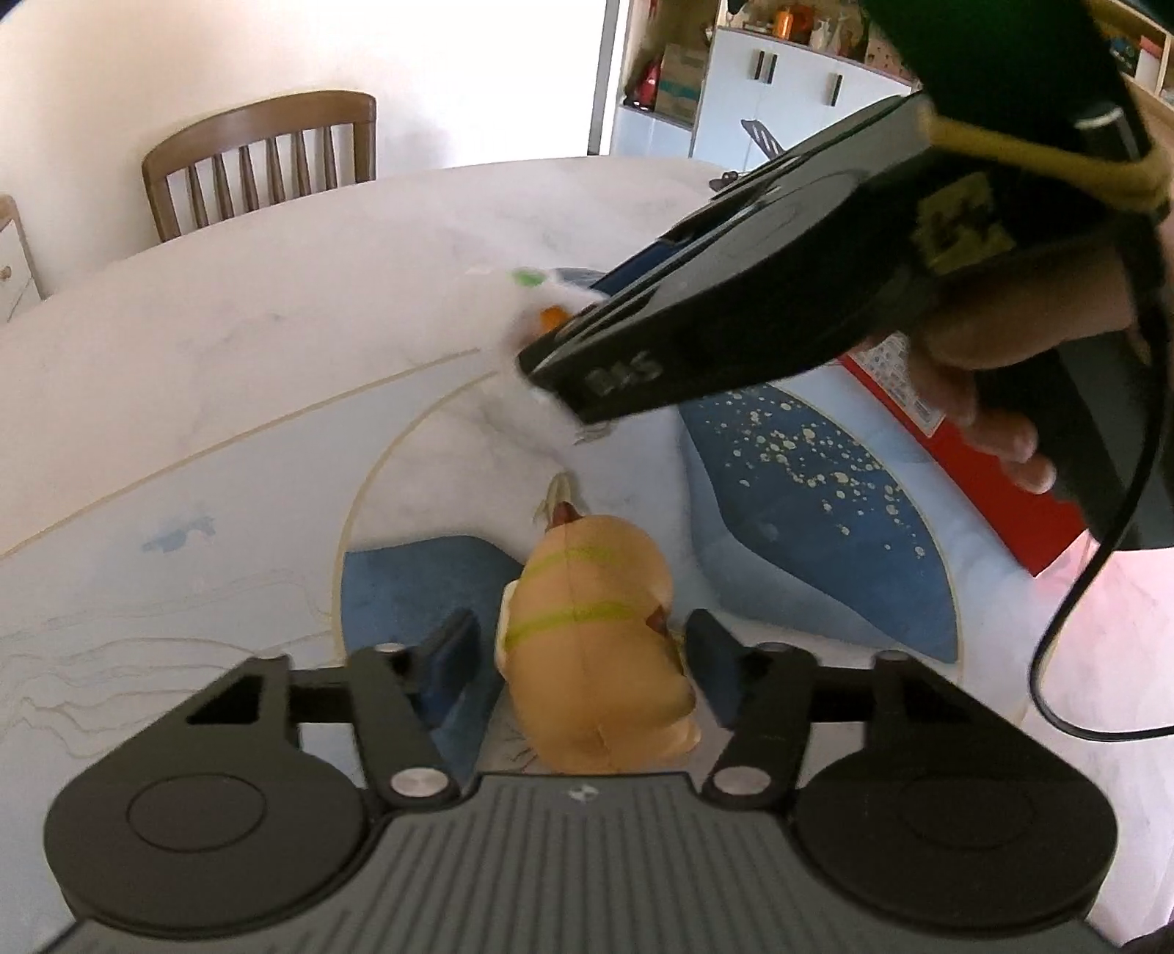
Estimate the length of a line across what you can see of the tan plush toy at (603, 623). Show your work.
Physical span ≈ 4.3 cm
Edge pixels: (496, 646), (671, 609)
Span in pixels = √((671 - 496)² + (646 - 609)²) = 179 px
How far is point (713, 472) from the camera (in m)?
0.212
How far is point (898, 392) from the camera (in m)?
0.267
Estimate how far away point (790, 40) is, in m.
1.631
